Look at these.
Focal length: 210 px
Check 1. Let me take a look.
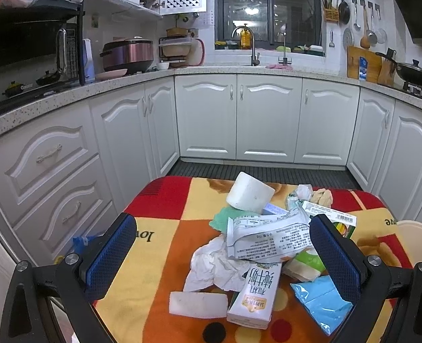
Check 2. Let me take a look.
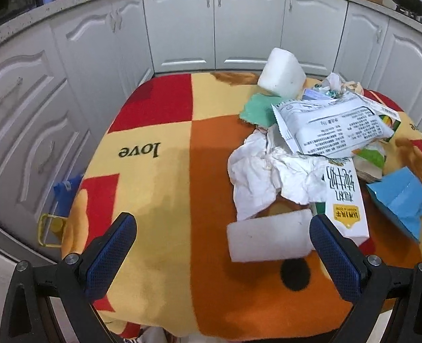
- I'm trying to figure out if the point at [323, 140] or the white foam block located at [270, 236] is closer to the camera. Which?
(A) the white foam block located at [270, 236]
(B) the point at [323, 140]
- (A) the white foam block located at [270, 236]
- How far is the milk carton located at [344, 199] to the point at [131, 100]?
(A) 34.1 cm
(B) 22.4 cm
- (A) 34.1 cm
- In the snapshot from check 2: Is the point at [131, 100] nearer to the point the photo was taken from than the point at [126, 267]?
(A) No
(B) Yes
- (A) No
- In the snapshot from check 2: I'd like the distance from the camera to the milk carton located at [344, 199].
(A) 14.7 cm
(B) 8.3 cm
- (A) 14.7 cm
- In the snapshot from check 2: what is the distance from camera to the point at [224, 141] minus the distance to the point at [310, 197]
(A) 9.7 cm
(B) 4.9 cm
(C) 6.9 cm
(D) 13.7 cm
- (A) 9.7 cm
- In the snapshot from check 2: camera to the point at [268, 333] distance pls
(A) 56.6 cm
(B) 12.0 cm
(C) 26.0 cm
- (B) 12.0 cm
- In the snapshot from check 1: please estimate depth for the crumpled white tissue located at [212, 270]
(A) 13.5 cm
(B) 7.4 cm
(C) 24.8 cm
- (C) 24.8 cm
